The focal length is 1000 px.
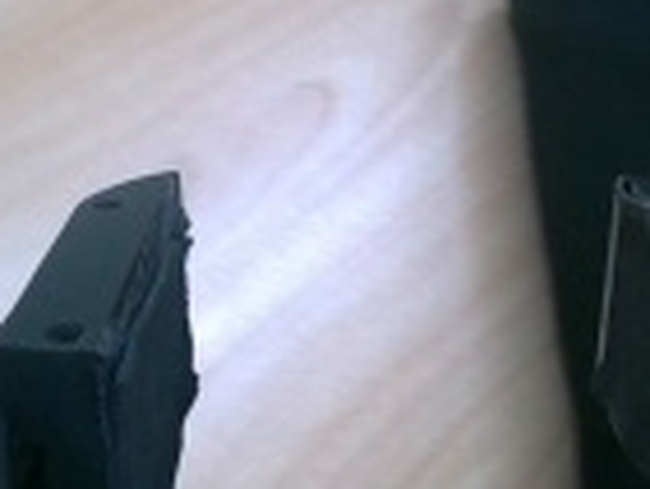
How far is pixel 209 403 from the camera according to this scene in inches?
8.24

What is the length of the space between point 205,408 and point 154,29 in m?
0.10

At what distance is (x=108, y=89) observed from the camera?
236 mm

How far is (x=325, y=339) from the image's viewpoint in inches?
8.77

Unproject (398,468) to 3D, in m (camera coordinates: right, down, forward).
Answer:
(0.016, 0.048, 0.214)

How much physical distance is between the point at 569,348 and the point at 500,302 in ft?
0.06

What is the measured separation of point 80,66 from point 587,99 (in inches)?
4.73

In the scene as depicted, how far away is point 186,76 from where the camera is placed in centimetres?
24.3

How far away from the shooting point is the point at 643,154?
0.22 metres

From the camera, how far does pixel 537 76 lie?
0.25m

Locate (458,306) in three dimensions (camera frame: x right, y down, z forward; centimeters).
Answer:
(3.1, 1.4, 23.5)

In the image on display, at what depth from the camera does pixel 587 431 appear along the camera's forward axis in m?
0.22

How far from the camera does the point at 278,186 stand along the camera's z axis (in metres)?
0.24

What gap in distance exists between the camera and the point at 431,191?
247mm

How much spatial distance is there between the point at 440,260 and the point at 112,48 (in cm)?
9.4

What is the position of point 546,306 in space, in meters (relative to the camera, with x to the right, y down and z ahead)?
(0.053, 0.015, 0.242)

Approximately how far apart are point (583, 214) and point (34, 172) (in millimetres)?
124

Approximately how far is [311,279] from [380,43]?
0.236 ft
